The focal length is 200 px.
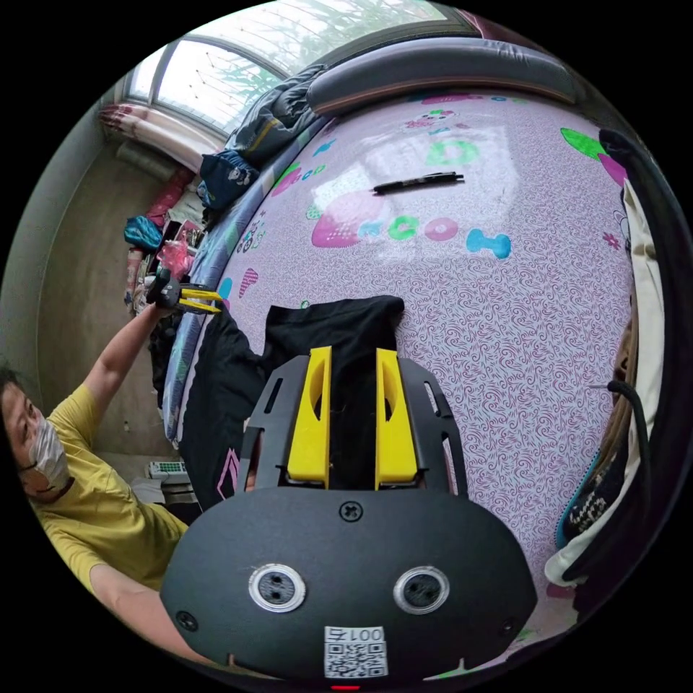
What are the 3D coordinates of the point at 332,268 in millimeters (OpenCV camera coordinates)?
(-28, -136, 303)

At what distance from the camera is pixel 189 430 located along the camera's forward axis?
0.559m

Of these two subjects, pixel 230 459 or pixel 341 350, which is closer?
pixel 341 350

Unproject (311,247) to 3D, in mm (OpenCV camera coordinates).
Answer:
(-72, -199, 347)

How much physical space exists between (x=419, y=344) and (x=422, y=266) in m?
0.095

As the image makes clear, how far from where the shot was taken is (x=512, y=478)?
0.414 feet

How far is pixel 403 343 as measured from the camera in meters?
0.216

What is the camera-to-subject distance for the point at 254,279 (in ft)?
1.505

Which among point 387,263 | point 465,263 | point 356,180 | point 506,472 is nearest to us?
point 506,472

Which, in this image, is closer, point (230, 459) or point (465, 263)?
point (465, 263)

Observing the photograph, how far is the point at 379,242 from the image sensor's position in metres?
0.261

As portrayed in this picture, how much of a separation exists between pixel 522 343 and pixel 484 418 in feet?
0.256

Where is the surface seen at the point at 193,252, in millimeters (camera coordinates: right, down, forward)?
(-1115, -727, 1090)

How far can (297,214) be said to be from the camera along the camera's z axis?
1.376 ft

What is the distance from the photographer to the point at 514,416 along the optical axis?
0.140m

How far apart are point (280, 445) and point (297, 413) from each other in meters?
0.015

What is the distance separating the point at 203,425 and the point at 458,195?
772mm

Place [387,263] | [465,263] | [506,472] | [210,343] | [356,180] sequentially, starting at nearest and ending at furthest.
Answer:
1. [506,472]
2. [465,263]
3. [387,263]
4. [356,180]
5. [210,343]

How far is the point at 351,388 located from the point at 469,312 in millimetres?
147

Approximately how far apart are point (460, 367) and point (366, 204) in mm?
302

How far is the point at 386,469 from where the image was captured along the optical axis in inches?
2.37

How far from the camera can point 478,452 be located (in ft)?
0.497

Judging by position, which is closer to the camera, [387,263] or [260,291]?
[387,263]
